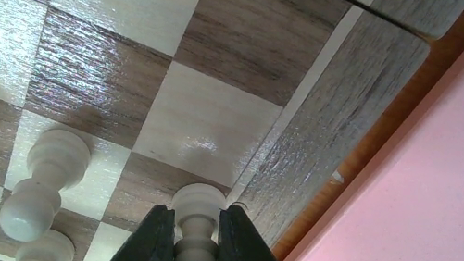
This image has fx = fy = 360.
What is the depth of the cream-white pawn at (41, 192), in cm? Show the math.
Physical size ≈ 2.9 cm
Edge pixels: (18, 240), (71, 133)
Apparent size = sqrt((71 - 18)^2 + (240 - 133)^2) = 119 px
Depth = focal length * physical size / apparent size = 360 * 2.9 / 119 = 8.8 cm
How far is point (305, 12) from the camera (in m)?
0.08
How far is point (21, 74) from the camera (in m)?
0.09
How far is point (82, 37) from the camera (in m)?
0.09
